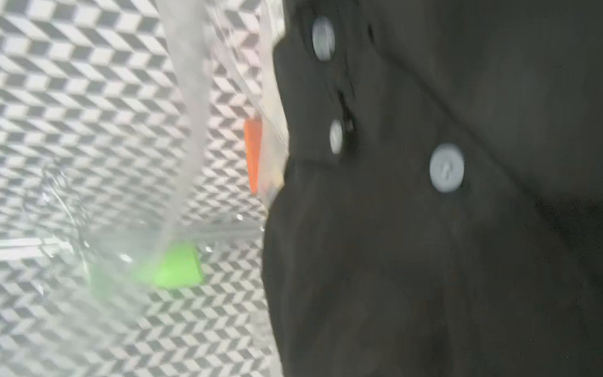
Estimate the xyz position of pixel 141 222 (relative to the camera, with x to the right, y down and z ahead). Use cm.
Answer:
(-32.8, 7.5, 87.3)

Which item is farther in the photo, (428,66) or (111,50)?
(111,50)

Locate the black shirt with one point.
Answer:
(590, 198)

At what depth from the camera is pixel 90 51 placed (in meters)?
0.555

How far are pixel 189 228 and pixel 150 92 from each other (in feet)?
1.107

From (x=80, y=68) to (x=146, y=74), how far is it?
0.238 ft

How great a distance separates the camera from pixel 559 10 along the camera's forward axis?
0.200 feet

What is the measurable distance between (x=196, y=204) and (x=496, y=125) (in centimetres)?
83.6

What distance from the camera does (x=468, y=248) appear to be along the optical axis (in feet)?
0.260

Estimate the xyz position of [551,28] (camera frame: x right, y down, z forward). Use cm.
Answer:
(4.5, -2.7, 6.2)

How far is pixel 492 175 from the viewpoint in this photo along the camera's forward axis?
0.251 feet

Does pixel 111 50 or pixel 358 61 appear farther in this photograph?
pixel 111 50

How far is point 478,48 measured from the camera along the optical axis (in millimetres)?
78

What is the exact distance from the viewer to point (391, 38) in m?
0.109

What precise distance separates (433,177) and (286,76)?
0.098 metres

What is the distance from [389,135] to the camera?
0.376 feet

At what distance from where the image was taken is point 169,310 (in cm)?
80.2

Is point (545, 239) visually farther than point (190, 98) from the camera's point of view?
No
